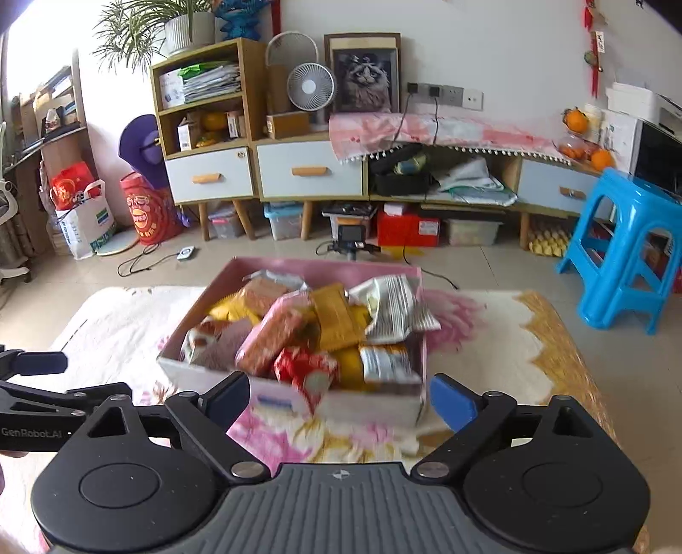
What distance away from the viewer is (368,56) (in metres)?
0.934

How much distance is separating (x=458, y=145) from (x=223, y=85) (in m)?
0.817

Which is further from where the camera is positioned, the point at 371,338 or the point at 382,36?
the point at 382,36

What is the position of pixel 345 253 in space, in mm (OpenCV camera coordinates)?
(8, -171, 1128)

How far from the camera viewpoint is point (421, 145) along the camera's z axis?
0.930 m

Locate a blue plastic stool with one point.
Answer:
[631,239]

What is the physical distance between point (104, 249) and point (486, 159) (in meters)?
1.870

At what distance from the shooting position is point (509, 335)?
1.120ft

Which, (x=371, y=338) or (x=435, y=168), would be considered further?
(x=435, y=168)

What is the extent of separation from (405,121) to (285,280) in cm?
85.1

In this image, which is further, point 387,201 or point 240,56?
point 387,201

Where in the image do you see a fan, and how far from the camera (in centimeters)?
[310, 88], 93.3 centimeters

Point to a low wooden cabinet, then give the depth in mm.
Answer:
(307, 171), 1009 mm

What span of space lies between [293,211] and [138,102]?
3.308 feet

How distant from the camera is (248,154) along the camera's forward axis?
3.254 ft

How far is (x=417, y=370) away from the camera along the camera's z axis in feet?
0.911

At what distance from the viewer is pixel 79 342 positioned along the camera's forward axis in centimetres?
35.6

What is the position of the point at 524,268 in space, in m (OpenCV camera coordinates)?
(0.670, -0.120, 1.029)

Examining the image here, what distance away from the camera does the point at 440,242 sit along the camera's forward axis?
3.808 ft

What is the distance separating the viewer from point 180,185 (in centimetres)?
107.3
